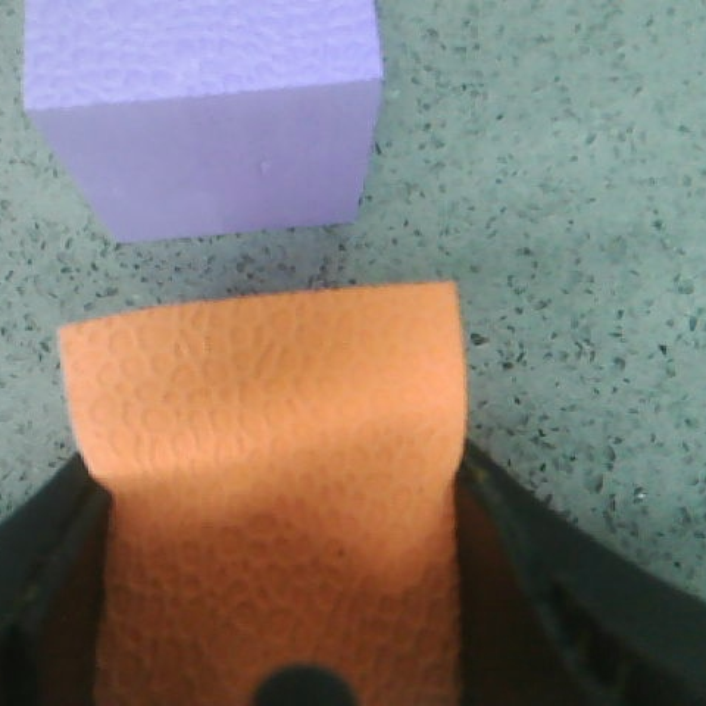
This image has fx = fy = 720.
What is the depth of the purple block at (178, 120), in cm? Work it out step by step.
Actual size ~ 6.0 cm
Endpoints: (33, 120), (375, 120)
Size in pixels = 375 - 33 = 342 px
Distance = focal length * actual size / size in pixels = 720 * 6.0 / 342 = 12.6 cm
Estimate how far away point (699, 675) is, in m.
0.061
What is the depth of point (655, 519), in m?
0.155
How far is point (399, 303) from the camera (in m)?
0.106
